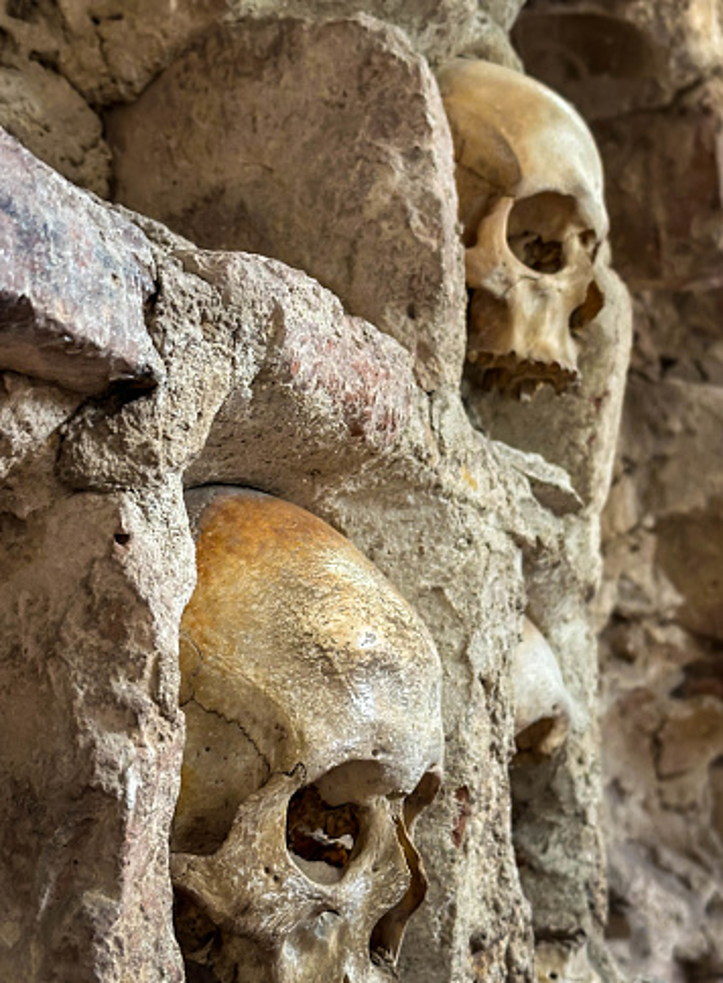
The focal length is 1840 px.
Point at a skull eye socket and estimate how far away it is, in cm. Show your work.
Position in the image: (321, 835)
Edge pixels: (311, 784), (332, 882)
Apparent size = √((332 - 311)² + (882 - 784)²) = 100 px
Physical size ≈ 3.9 cm
Depth = focal length · physical size / apparent size = 1840 · 3.9 / 100 = 71.8 cm
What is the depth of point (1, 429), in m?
0.610
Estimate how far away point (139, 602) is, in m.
0.619
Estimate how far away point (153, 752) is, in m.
0.617
